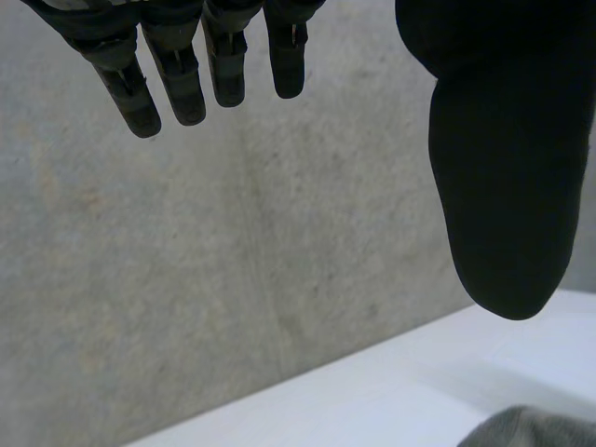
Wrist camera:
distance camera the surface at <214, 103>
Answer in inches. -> I'd say 26.0 in.
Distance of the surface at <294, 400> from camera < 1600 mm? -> Yes.
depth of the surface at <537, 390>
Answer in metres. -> I'd say 0.537 m.
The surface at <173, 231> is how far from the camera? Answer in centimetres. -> Maybe 63.3 cm.
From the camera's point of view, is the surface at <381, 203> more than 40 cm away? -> Yes.
